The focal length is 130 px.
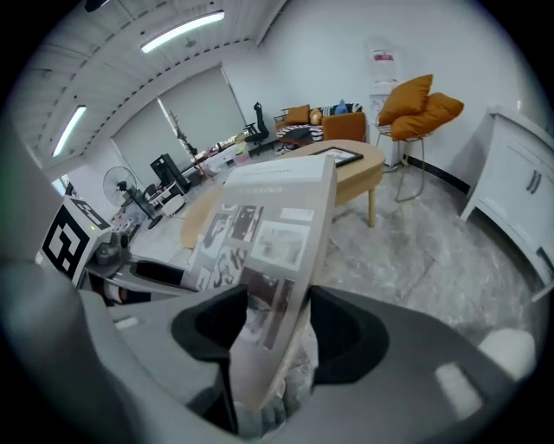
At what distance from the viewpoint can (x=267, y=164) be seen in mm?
140

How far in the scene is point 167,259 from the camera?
47.59 inches

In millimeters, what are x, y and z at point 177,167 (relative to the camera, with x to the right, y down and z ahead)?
(-2605, -1416, 2690)

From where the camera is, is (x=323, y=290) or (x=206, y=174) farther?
(x=206, y=174)

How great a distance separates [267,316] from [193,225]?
0.542 metres

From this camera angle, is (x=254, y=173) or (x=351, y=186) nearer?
(x=254, y=173)

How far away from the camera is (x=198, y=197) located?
87.35 inches

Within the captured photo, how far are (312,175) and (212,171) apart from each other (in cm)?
344.7

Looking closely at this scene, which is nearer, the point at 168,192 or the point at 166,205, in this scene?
the point at 166,205

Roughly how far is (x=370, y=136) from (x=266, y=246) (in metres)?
1.759

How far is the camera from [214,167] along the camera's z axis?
2984mm

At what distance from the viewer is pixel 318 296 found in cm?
7.5

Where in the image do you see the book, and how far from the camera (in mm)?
[268,233], 109 mm

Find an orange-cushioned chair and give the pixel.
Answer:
(420, 104)

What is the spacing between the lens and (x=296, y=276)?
3.61 inches

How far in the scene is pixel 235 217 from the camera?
12.9 cm

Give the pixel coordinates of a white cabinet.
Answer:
(519, 200)

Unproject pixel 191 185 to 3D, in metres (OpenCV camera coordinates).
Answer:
(-2.349, -1.029, 3.055)

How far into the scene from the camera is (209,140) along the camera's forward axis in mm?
2922
